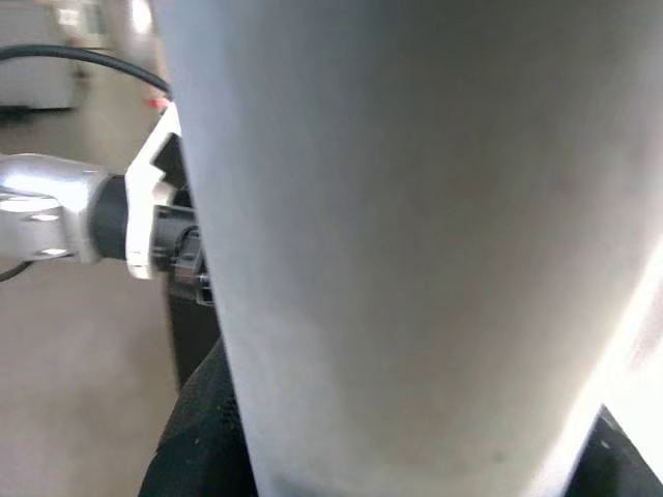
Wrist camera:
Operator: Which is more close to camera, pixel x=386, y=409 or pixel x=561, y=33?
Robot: pixel x=561, y=33
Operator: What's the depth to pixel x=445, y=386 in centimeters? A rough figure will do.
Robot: 6
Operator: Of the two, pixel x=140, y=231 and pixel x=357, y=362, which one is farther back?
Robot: pixel x=140, y=231
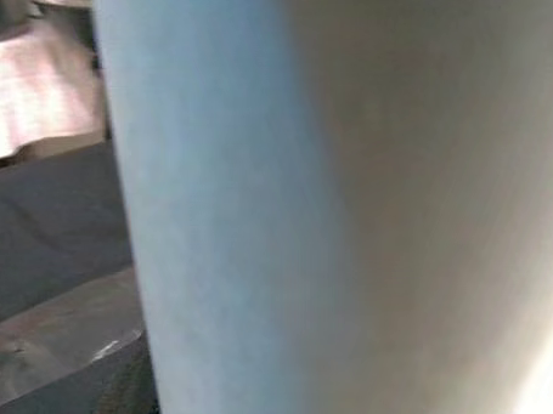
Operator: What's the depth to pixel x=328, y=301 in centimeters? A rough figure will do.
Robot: 6
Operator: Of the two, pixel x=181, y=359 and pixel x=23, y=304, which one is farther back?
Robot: pixel x=23, y=304
